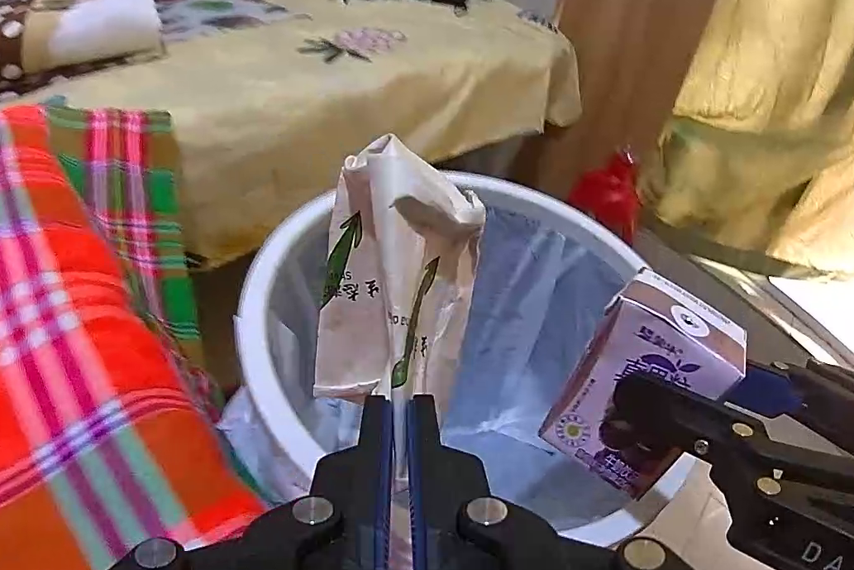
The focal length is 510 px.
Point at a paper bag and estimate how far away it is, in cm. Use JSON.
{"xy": [406, 232], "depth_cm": 12.4}
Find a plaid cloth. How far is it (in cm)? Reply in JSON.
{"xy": [25, 240], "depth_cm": 21.2}
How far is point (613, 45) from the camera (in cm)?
86.7
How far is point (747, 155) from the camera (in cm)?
82.9
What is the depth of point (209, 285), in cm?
60.9
